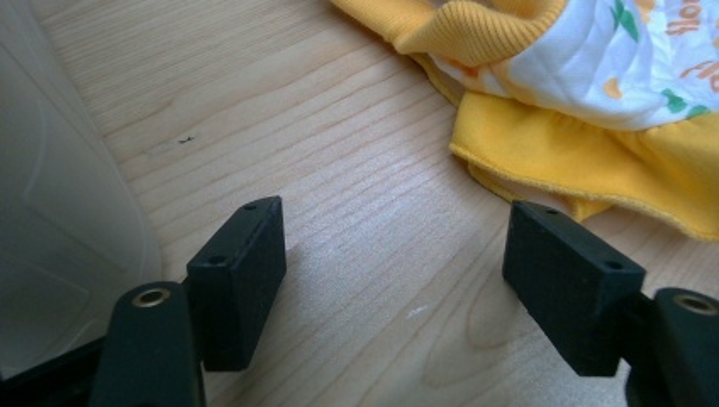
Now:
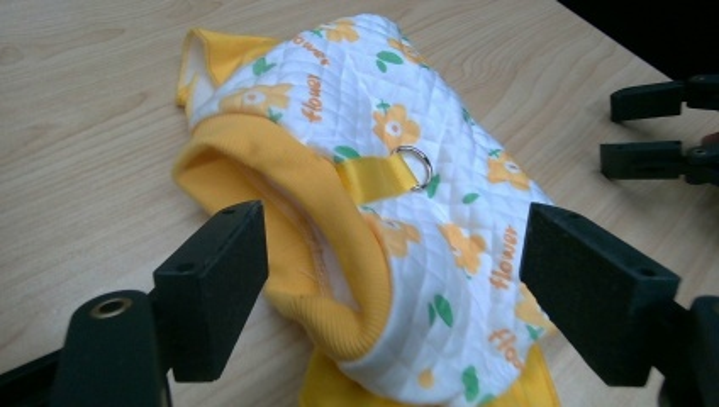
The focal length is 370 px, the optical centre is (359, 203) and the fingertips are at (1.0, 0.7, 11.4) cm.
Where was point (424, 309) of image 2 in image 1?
[605, 10]
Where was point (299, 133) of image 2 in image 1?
out of view
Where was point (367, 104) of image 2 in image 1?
out of view
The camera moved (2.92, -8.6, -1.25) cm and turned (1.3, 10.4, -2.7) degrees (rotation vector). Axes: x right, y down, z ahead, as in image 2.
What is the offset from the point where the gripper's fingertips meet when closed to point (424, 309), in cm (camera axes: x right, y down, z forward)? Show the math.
In image 1: (605, 10)
Lens distortion: small
Corrected for the turn = (605, 10) rotated by (-1.3, -10.4, 2.7) degrees = (523, 47)
Disparity in y = 47 - 309 = -262 px
Pixels from centre = 47 - 203 = -156 px
Depth = (focal length · move down - pixels from centre · move ahead) / disparity = (370 · (-8.6) - (-156) · (-1.25)) / (-262) = (-3182 - 195) / (-262) = -3377 / (-262) = 12.9 cm
Right of the camera = (x - centre x) · depth / focal length = (424 - 359) · 12.9 / 370 = 2.3 cm
Down from the camera = (y - centre y) · depth / focal length = (309 - 203) · 12.9 / 370 = 3.7 cm
Offset = (right, down, depth) - fingertips = (2.3, 3.7, 12.9) - (1.0, 0.7, 11.4) = (1.3, 3.0, 1.5) cm
Between the fingers? no
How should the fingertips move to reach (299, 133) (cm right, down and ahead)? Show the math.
In image 1: out of view, so can't triangulate
Depth ≈ 15.2 cm
Right of the camera = (x - centre x) · depth / focal length = (299 - 359) · 15.2 / 370 = -2.5 cm
Down from the camera = (y - centre y) · depth / focal length = (133 - 203) · 15.2 / 370 = -2.9 cm
Offset = (right, down, depth) - fingertips = (-2.5, -2.9, 15.2) - (1.0, 0.7, 11.4) = (-3.5, -3.6, 3.8) cm
Between the fingers? no
